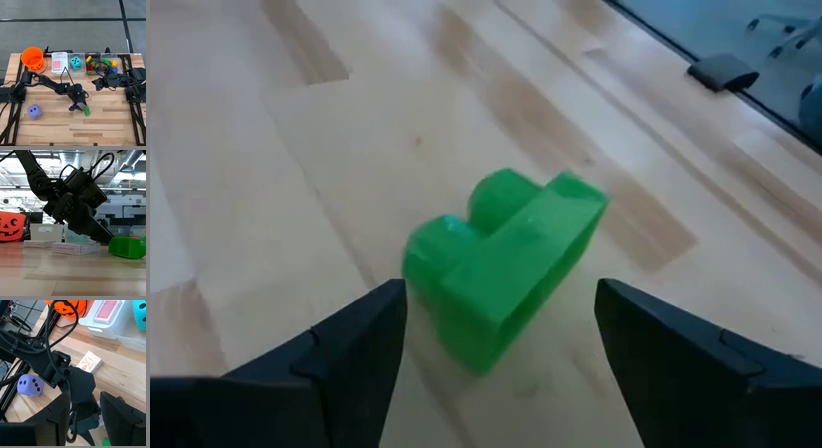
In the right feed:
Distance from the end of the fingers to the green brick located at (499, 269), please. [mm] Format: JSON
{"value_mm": 10}
